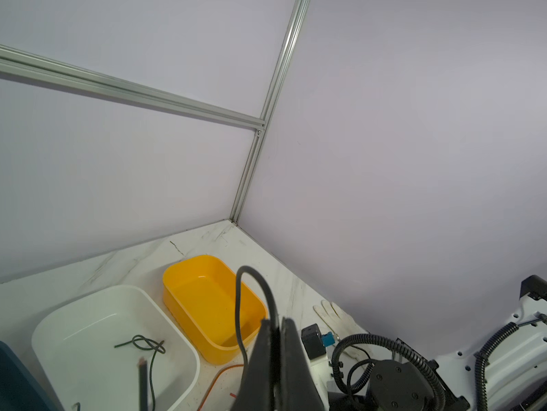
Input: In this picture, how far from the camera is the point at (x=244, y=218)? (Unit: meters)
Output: ~1.01 meters.
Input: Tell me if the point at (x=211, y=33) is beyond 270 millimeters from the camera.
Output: Yes.
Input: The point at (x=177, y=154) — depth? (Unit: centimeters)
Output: ~66 centimeters.
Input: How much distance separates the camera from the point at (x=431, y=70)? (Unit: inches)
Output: ~23 inches.
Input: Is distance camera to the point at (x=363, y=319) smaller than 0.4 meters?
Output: No.
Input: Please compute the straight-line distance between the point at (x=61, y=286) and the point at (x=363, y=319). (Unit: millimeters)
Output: ~830 millimeters.
